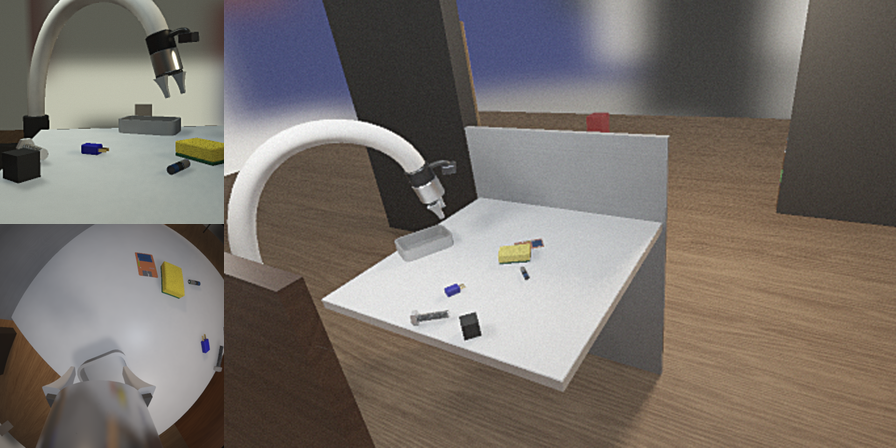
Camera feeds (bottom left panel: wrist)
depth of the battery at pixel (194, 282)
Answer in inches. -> around 8.3 inches
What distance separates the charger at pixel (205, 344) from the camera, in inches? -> around 8.3 inches
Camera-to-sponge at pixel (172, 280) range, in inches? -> around 7.7 inches
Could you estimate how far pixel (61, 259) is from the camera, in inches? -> around 8.8 inches
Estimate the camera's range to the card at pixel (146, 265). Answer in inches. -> around 8.8 inches
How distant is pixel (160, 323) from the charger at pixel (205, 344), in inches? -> around 6.3 inches
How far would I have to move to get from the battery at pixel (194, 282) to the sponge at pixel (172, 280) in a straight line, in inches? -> around 4.2 inches
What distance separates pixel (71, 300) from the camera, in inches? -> around 8.8 inches
